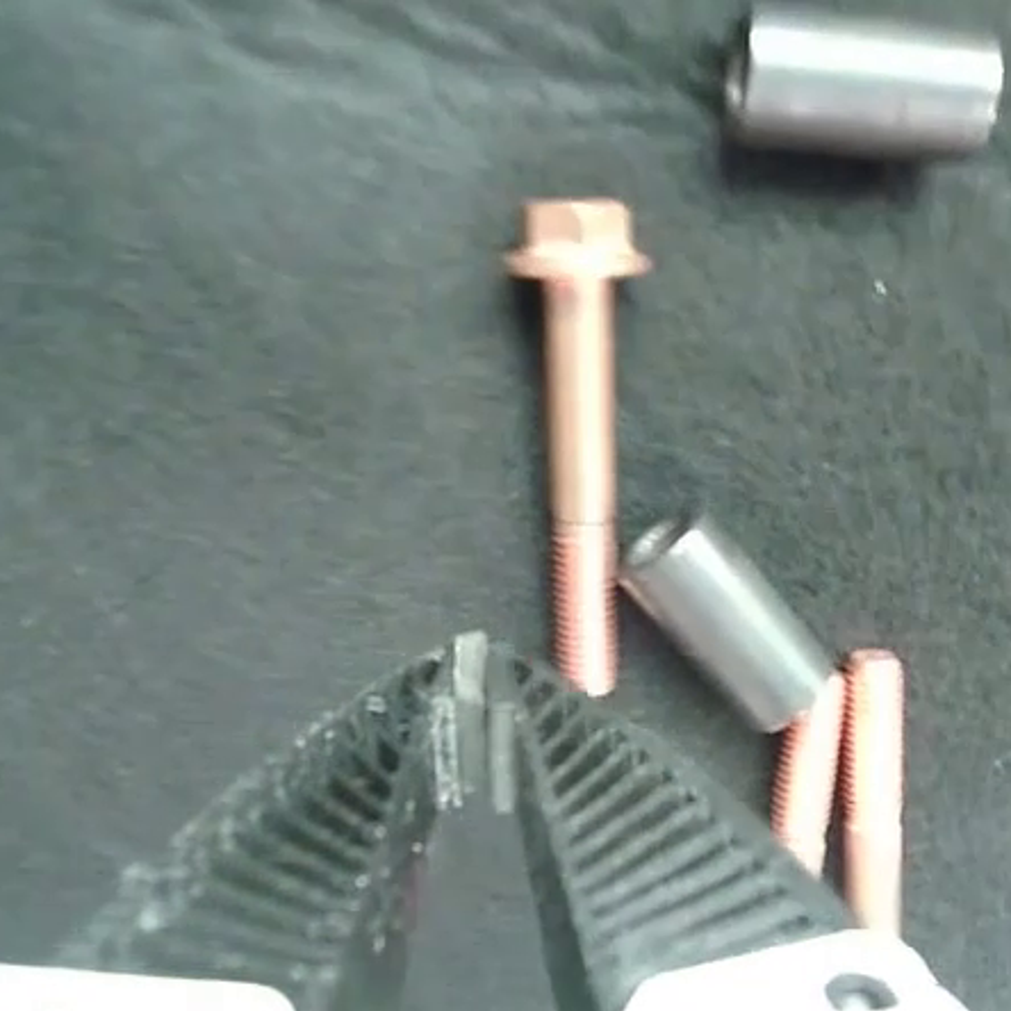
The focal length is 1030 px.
<question>The slanted sleeve at pixel x=727, y=620 and the single bolt at pixel x=577, y=433: distance? Report lengths in cm.</question>
<answer>About 3.5 cm.</answer>
<question>Does the slanted sleeve measure wider than 3 cm across? (Y/N)</question>
<answer>N.</answer>
<question>The slanted sleeve — how long is it? Report lengths in cm.</question>
<answer>About 3.6 cm.</answer>
